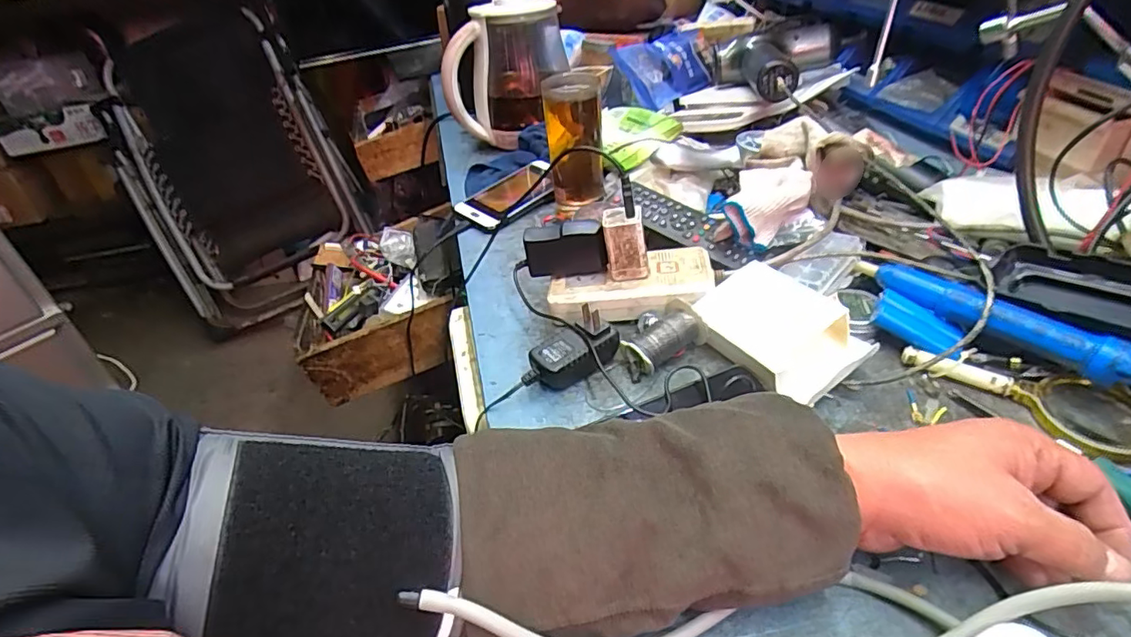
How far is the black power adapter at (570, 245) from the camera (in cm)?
52.1
